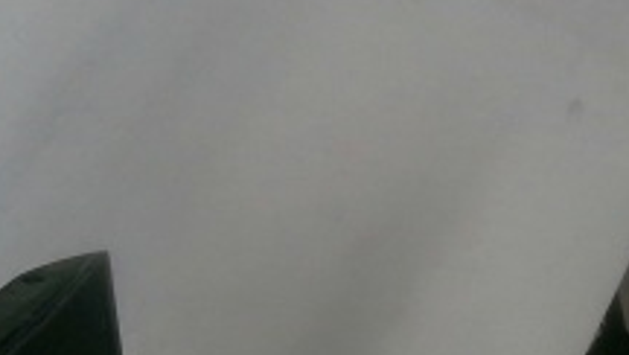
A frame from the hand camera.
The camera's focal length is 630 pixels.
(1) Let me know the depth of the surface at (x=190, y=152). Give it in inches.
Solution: From where the picture was taken, the surface at (x=190, y=152) is about 7.4 in away.
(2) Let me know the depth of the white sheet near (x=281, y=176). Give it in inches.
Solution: From where the picture was taken, the white sheet near (x=281, y=176) is about 7.5 in away.
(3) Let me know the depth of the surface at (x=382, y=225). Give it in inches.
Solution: From where the picture was taken, the surface at (x=382, y=225) is about 7.5 in away.
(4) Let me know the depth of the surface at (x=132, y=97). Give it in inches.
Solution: From where the picture was taken, the surface at (x=132, y=97) is about 7.5 in away.
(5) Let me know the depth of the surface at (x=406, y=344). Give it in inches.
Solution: From where the picture was taken, the surface at (x=406, y=344) is about 7.4 in away.
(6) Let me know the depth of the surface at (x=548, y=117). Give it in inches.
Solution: From where the picture was taken, the surface at (x=548, y=117) is about 7.9 in away.
